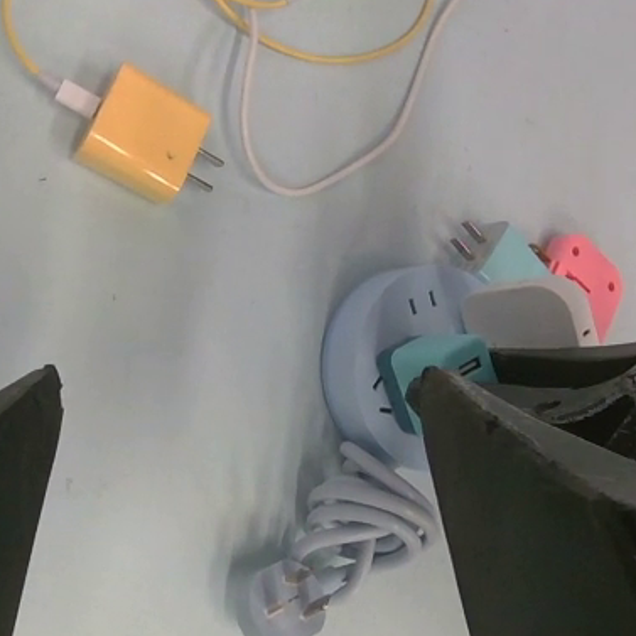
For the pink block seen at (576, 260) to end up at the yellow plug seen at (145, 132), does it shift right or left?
left

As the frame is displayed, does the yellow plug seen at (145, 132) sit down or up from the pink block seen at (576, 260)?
up

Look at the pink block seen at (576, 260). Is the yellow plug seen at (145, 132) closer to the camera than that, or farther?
closer

